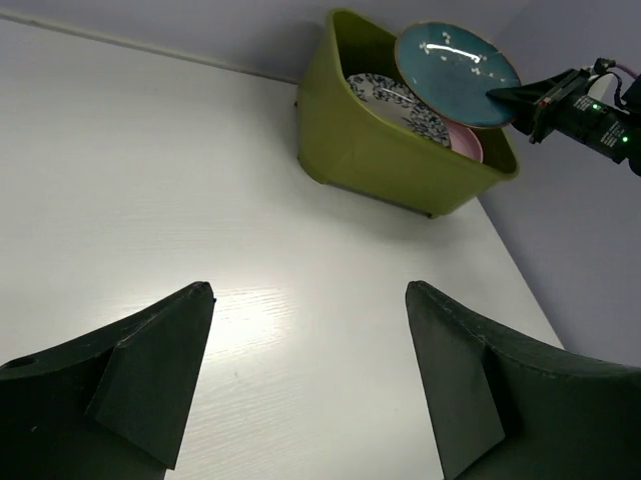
The distance between the lens and pixel (x=72, y=376) is 68 mm.
Along the camera's viewing axis, pixel (x=136, y=63) is 565 mm out.
The estimated depth of pixel (x=244, y=420) from the camera is 395 mm.
The distance between the lens and pixel (x=405, y=395) is 513 mm.
Measured point to point, pixel (x=442, y=195) and pixel (x=72, y=376) are 662 mm apart.
The photo places pixel (x=442, y=195) at a depth of 672 mm.
From the lens, pixel (x=432, y=262) is about 687 mm away.
